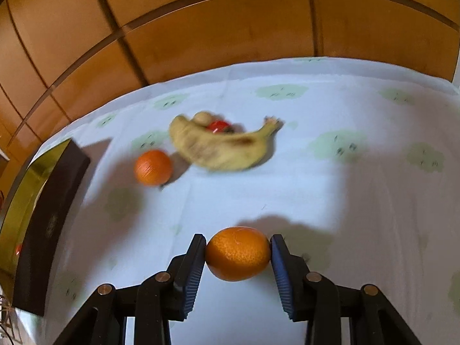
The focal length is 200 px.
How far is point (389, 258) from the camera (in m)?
0.108
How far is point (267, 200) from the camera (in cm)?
16.1
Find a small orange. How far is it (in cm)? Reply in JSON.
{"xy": [238, 251], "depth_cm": 10.4}
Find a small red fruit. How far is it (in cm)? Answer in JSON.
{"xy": [219, 126], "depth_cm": 19.5}
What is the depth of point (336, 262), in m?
0.119
